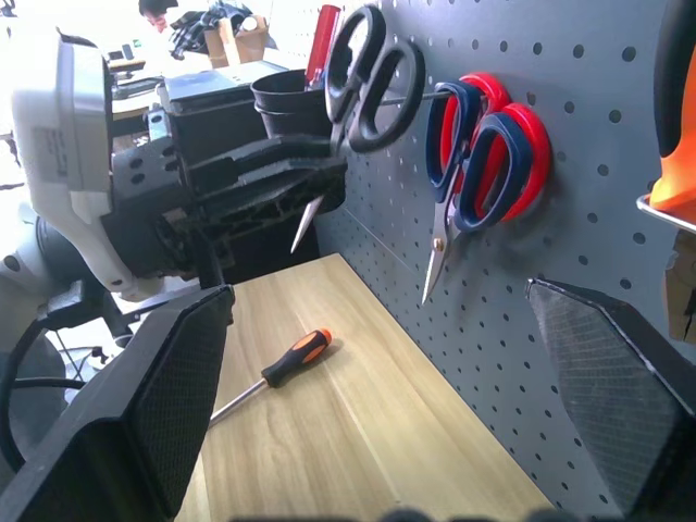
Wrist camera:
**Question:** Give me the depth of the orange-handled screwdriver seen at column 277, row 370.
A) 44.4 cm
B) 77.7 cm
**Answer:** A) 44.4 cm

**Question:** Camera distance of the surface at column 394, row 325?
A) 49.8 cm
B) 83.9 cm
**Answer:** A) 49.8 cm

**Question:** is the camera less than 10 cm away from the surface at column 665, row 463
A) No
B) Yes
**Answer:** B) Yes

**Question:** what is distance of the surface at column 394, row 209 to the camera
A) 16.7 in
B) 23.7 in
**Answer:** A) 16.7 in

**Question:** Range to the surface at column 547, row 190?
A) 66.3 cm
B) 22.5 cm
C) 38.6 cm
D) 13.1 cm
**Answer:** B) 22.5 cm

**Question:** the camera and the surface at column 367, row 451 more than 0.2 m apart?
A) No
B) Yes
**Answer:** B) Yes

